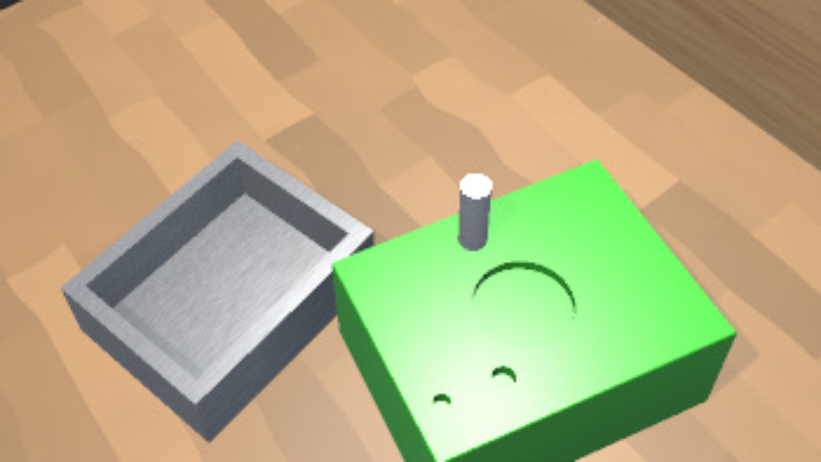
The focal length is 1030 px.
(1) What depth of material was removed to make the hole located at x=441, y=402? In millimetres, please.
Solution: 5
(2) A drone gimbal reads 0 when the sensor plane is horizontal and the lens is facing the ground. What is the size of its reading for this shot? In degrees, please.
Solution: 36
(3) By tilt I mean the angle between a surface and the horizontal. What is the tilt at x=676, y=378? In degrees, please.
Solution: 90
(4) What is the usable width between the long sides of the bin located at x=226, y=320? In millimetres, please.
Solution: 69
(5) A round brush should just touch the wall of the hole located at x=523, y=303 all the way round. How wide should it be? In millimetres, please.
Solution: 39
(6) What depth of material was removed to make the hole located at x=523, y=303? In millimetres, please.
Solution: 5
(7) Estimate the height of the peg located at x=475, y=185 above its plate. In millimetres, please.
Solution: 34
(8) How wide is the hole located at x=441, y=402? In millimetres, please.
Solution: 7
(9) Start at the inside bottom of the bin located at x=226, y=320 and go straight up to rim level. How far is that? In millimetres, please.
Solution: 27
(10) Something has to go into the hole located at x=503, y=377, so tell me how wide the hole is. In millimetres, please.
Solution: 9
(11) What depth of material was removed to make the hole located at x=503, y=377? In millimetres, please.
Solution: 6
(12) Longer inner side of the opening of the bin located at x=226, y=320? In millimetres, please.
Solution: 91
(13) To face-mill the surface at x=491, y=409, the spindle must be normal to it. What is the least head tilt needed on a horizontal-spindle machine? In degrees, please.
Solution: 90
